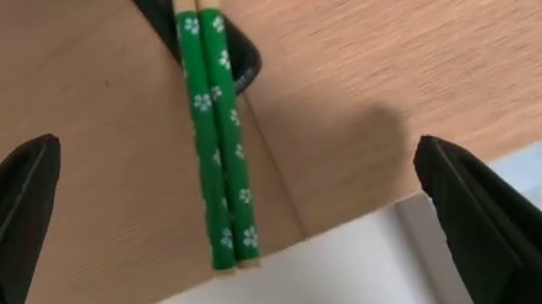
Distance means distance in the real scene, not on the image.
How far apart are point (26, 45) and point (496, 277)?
15.0 cm

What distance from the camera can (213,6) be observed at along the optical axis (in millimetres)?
139

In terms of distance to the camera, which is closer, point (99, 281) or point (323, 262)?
point (99, 281)

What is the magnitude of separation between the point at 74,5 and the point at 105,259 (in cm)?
8.6

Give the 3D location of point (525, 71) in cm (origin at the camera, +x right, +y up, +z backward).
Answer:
(7.6, 2.4, -15.4)

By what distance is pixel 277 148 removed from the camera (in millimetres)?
152

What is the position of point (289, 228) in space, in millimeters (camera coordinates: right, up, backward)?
(5, -24, -151)

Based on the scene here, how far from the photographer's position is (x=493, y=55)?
15.4 cm

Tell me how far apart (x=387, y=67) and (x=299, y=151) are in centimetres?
3.8

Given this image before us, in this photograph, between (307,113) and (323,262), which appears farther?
(323,262)

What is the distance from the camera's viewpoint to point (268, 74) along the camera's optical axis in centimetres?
15.2

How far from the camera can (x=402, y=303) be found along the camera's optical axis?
1.784 feet

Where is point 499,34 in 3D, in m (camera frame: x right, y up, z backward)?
(0.069, 0.036, -0.154)

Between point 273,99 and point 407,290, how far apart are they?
17.81 inches

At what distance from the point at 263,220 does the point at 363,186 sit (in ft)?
0.108

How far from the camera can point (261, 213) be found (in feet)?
0.495

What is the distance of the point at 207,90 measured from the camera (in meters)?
0.136

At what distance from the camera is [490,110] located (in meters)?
0.153

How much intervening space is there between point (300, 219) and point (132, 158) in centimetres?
5.8

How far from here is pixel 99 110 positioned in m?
0.151
